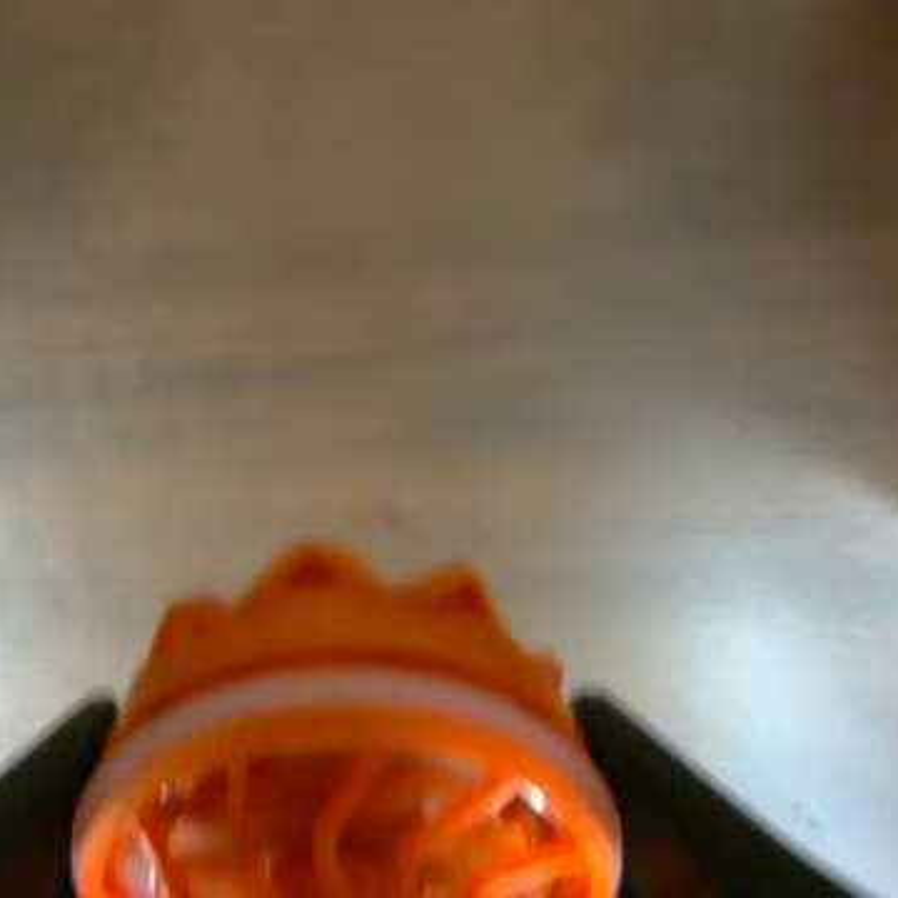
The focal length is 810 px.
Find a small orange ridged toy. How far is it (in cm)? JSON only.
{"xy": [342, 762], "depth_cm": 7.2}
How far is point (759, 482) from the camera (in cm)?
16.9
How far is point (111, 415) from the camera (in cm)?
16.3
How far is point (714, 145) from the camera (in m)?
0.14
